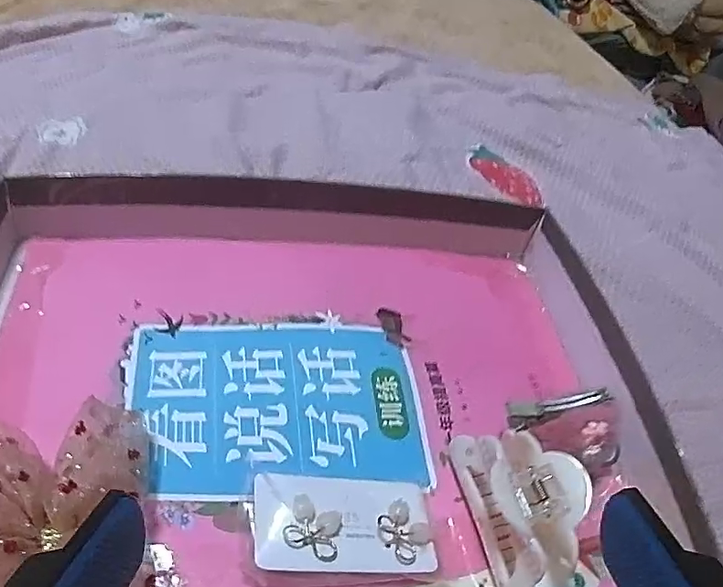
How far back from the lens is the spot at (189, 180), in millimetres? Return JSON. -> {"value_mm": 267}
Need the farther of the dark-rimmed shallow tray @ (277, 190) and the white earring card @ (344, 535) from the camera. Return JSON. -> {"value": "dark-rimmed shallow tray"}
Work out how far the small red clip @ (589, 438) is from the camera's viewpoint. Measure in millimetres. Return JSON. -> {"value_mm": 208}
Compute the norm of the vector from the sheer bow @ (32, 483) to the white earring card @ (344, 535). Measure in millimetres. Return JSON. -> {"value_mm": 107}
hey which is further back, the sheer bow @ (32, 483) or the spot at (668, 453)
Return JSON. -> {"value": "spot at (668, 453)"}
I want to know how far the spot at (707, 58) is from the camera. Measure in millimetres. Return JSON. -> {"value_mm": 1456}
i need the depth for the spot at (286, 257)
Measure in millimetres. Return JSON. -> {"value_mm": 289}
